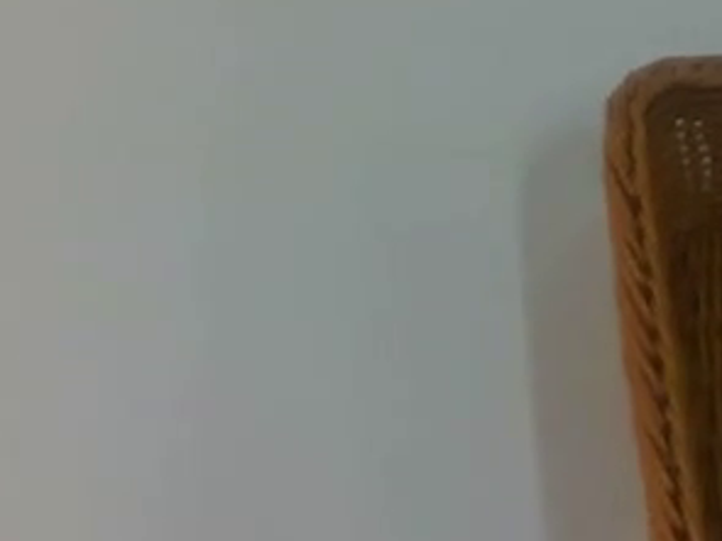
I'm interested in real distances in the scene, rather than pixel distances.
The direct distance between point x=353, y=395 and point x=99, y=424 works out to 8.3 cm.
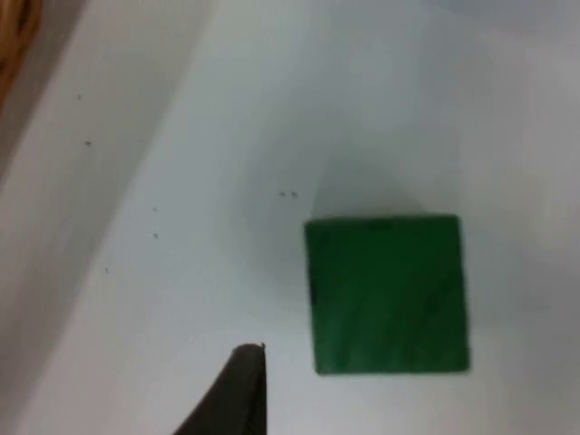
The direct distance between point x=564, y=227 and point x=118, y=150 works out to 18.1 cm.
